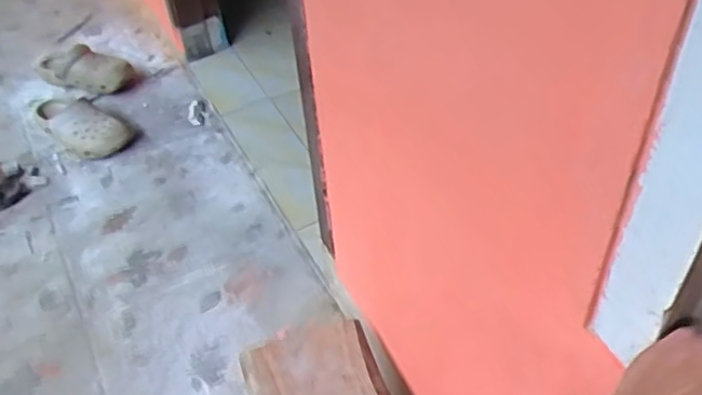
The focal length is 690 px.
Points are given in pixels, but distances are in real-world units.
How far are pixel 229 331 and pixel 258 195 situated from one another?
0.28 meters

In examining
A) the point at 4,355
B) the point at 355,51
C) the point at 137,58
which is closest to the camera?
the point at 355,51

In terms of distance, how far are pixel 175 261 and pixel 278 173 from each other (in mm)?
261

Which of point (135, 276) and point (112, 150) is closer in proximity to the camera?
point (135, 276)

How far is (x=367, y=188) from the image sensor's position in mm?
989

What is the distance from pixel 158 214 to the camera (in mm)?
1288

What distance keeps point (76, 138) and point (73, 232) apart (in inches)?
7.90

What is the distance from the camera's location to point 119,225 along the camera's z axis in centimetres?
130.2

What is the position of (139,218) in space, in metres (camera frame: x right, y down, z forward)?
(-0.399, 0.040, 1.295)

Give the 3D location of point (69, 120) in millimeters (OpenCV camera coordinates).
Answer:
(-572, -157, 1393)

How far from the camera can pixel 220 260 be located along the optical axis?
1226 millimetres

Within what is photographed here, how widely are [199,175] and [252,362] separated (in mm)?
536

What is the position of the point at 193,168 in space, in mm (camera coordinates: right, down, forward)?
(-316, -58, 1378)

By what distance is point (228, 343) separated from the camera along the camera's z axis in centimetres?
112.3

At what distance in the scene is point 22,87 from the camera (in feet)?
5.34

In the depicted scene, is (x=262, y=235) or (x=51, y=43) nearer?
(x=262, y=235)

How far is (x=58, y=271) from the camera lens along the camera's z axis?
1.26m

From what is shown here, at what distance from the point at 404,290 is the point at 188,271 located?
1.277 feet

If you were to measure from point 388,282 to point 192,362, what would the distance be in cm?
33.2

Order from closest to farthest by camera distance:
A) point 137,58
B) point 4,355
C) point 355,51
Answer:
point 355,51 < point 4,355 < point 137,58

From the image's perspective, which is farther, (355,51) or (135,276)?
(135,276)

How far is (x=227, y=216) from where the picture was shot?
4.207ft

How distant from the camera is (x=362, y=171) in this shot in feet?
3.16
